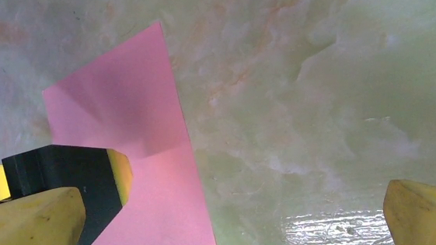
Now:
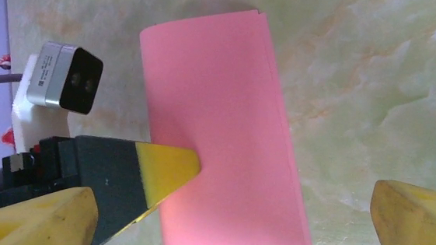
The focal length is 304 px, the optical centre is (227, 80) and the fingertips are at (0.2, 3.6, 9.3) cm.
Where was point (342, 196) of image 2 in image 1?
[270, 161]
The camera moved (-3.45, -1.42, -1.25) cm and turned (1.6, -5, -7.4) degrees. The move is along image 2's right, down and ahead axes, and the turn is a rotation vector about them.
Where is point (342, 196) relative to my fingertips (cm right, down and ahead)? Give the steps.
In image 1: (270, 161)
Lens distortion: small
Without the rotation = (270, 161) rotated by (-1.6, 5, 7.4) degrees = (286, 178)
Disparity in x = 286 - 342 = -56 px
Pixels from centre = 286 - 227 = 59 px
Depth = (focal length * move right - pixels from centre * move ahead) / disparity = (304 * (-3.45) - 59 * (-1.25)) / (-56) = (-1048.8 - (-73.75)) / (-56) = -975.05 / (-56) = 17.4 cm
Right of the camera = (x - centre x) * depth / focal length = (342 - 227) * 17.4 / 304 = 6.6 cm
Down from the camera = (y - centre y) * depth / focal length = (196 - 80) * 17.4 / 304 = 6.6 cm
Offset = (right, down, depth) - fingertips = (6.6, 6.6, 17.4) - (0.2, 3.6, 9.3) = (6.4, 3.0, 8.1) cm
Would the fingertips close on that exact spot? no
